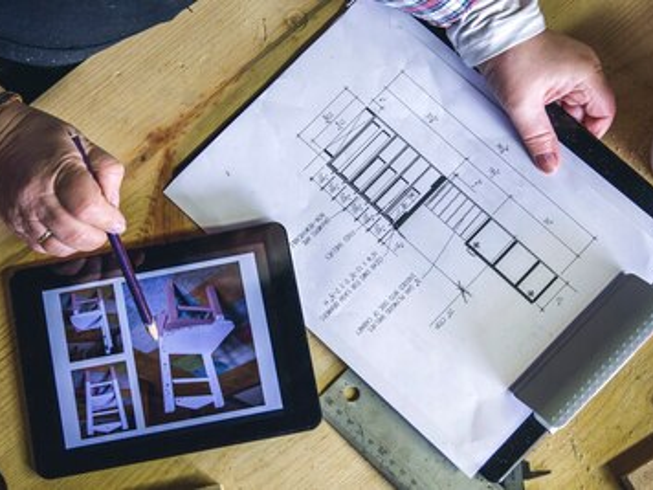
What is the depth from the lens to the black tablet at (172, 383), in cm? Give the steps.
Edges: (18, 375), (304, 320)
Physical size across the line of sight ≈ 20.7 cm
Size in the image = √((304 - 18)² + (375 - 320)²) = 291 px
Focal length ≈ 920 px
Depth = focal length × physical size / size in the image = 920 × 20.7 / 291 = 65.4 cm
